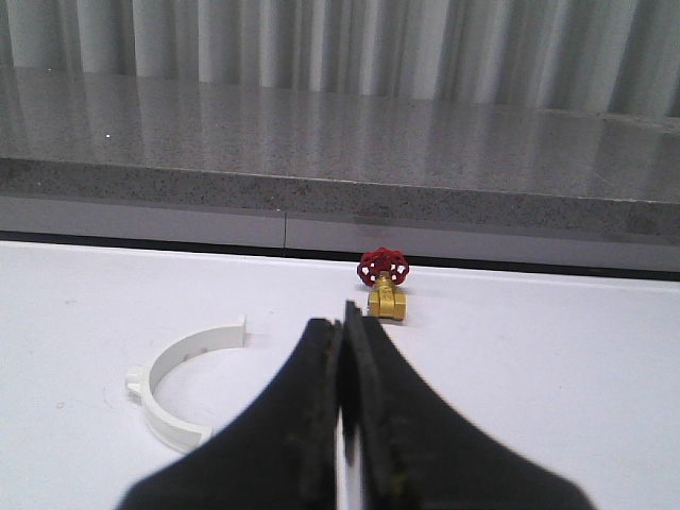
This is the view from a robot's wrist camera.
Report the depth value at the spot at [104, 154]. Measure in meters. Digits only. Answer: 0.573
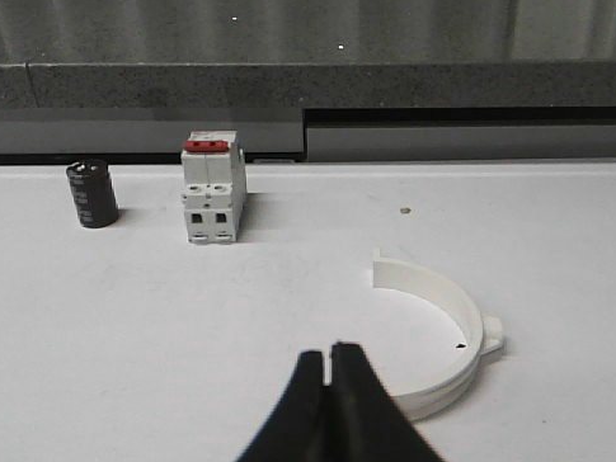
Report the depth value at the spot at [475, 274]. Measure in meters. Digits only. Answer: 0.426
